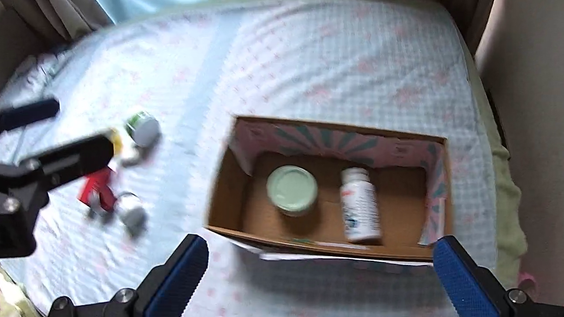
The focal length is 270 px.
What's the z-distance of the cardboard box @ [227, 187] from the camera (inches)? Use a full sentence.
Relative to the camera, the cardboard box @ [227, 187] sits at a depth of 14.7 inches.
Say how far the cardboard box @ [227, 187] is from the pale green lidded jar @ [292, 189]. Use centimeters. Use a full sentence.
The cardboard box @ [227, 187] and the pale green lidded jar @ [292, 189] sit about 9.7 centimeters from each other.
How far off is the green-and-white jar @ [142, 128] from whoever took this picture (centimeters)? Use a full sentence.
The distance between the lens and the green-and-white jar @ [142, 128] is 45.8 centimeters.
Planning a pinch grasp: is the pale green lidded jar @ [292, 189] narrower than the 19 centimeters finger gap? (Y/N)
Y
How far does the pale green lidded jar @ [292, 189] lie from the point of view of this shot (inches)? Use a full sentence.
In this image, the depth of the pale green lidded jar @ [292, 189] is roughly 15.3 inches.
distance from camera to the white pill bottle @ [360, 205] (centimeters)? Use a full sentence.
The camera sees the white pill bottle @ [360, 205] at a depth of 36.9 centimeters.
